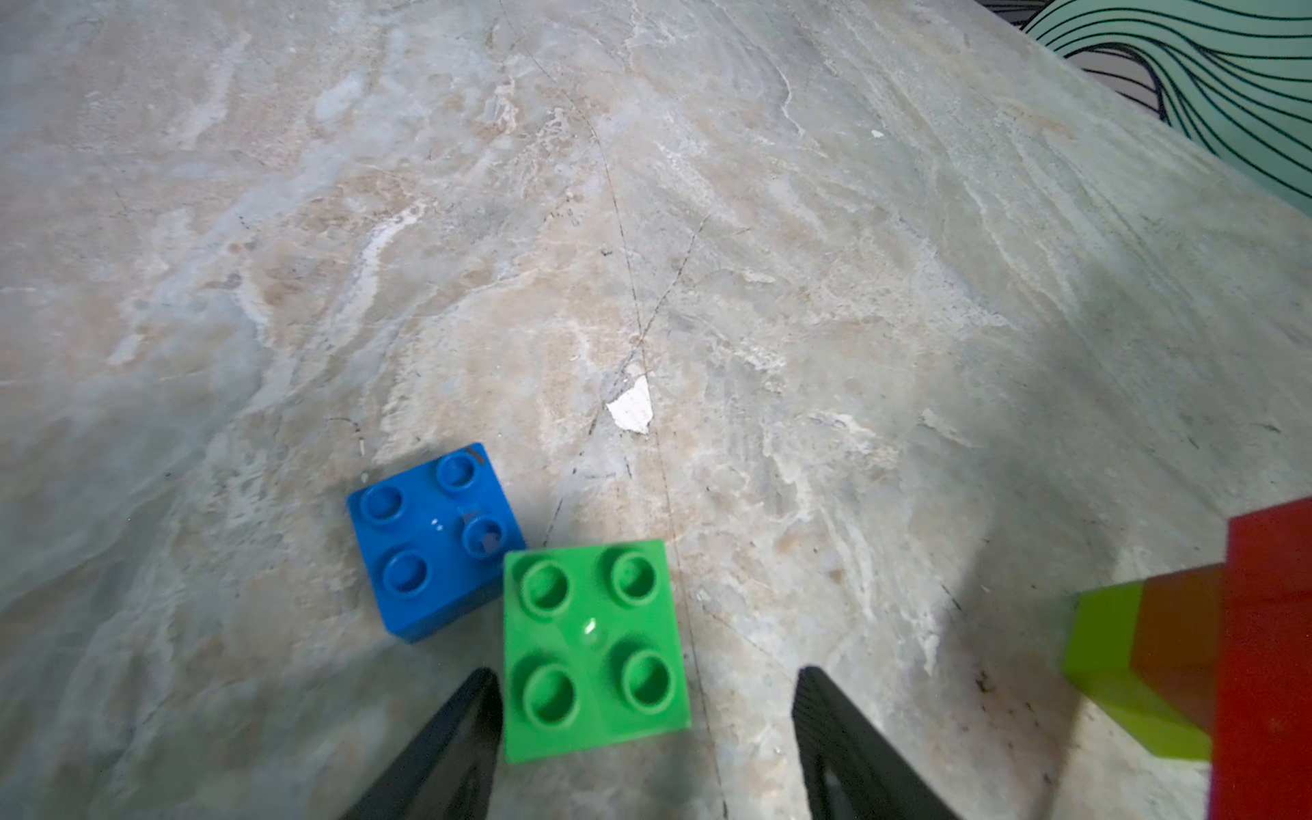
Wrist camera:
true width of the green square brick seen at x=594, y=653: 32 millimetres
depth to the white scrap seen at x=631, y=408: 155 millimetres
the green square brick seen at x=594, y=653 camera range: 84 millimetres
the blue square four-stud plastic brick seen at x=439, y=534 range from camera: 105 millimetres
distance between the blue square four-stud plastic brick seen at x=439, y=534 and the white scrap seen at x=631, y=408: 71 millimetres
